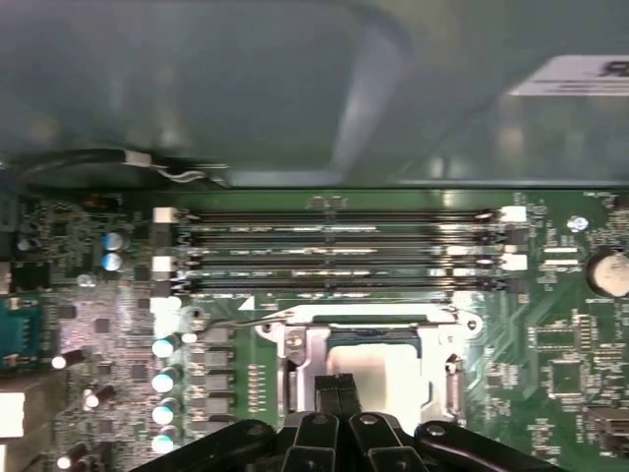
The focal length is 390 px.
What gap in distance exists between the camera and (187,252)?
6.67 inches

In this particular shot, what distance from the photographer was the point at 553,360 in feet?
0.59

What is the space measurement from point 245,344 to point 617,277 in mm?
173

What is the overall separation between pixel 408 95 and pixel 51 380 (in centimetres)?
17.9

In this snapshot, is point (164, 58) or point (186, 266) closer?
point (164, 58)

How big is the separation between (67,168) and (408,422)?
6.64 inches

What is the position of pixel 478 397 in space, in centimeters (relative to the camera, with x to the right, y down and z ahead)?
(7.6, 7.3, 17.9)

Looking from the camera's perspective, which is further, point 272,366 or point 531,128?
point 272,366

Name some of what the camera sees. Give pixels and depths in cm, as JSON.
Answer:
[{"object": "locking lever", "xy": [242, 324], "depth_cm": 17.7}, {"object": "cpu cover", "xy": [300, 345], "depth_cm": 17.3}, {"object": "green circuit board", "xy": [550, 334], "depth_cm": 18.1}]

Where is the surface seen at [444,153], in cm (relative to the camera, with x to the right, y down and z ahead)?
(4.4, -2.9, 13.0)

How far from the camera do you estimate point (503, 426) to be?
0.18m

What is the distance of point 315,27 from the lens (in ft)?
0.20

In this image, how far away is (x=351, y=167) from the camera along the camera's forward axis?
14.9 cm

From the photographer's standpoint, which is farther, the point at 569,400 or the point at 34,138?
the point at 569,400

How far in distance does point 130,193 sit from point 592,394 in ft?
0.77

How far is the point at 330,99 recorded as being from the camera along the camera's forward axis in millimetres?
90

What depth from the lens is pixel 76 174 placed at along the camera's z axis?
0.476ft

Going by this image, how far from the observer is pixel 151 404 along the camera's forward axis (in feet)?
0.57
